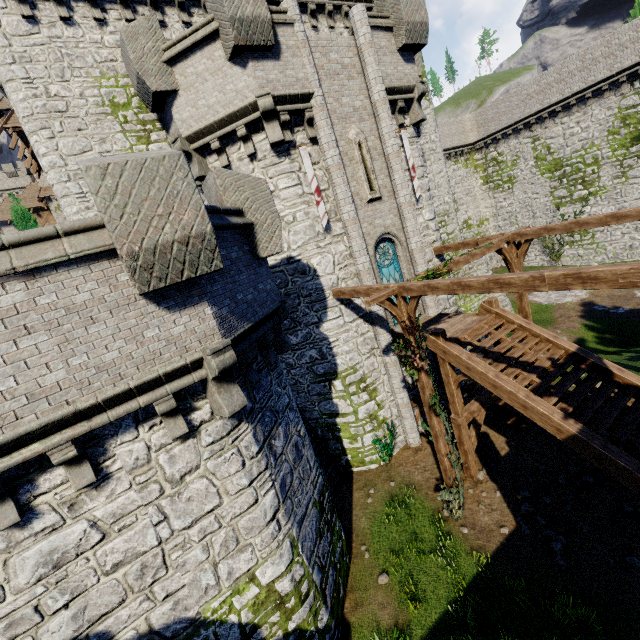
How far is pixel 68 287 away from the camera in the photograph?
468cm

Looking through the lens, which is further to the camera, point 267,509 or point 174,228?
point 267,509

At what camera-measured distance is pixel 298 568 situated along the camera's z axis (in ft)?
24.4

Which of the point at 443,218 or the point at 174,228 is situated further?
the point at 443,218

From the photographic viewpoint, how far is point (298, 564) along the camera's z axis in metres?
7.45

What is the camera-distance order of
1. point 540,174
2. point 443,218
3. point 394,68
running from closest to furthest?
1. point 394,68
2. point 443,218
3. point 540,174

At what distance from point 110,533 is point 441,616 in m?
8.08

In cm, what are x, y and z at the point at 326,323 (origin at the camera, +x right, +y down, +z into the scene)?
(25, 13, 1230)

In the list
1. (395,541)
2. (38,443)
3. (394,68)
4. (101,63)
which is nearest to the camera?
(38,443)

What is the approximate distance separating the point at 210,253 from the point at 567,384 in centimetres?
1015

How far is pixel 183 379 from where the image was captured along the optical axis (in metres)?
5.57

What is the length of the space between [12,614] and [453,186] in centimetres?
3732

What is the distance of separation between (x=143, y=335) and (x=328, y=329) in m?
7.84

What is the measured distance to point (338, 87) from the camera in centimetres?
1187

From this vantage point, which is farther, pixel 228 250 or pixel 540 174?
pixel 540 174

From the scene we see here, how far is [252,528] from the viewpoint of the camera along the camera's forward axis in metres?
6.72

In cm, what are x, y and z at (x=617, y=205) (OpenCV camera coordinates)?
(2388, -919, 2569)

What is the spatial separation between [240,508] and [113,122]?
1323 centimetres

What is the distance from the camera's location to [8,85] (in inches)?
400

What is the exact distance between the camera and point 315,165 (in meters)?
11.6

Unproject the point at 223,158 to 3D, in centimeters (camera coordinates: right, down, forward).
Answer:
(-338, -565, 1120)

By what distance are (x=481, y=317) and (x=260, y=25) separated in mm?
11860

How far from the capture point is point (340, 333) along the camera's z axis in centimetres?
1245
